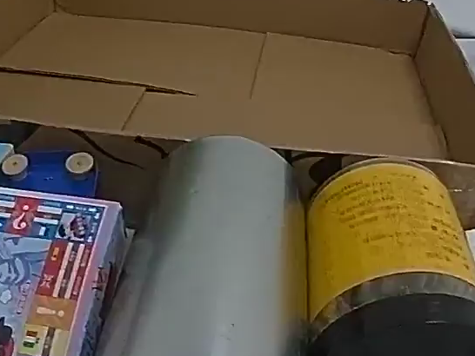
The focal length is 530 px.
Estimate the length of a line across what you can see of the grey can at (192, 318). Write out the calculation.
Actual size ≈ 6.9 cm
Opposite edges: (107, 321), (304, 316)
Size in the image = √((304 - 107)² + (321 - 316)²) = 197 px
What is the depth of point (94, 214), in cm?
19.8
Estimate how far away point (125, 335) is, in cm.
16.1
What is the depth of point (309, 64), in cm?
49.9
